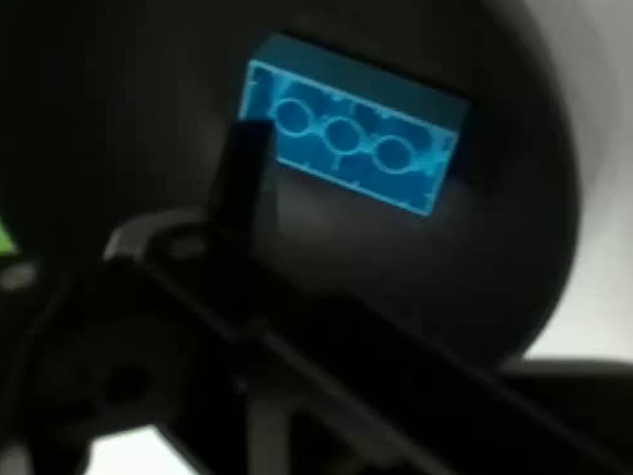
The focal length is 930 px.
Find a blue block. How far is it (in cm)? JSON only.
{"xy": [369, 126], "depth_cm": 27.0}
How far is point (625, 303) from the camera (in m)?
0.306
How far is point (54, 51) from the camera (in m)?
0.267
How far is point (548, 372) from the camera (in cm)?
9.4
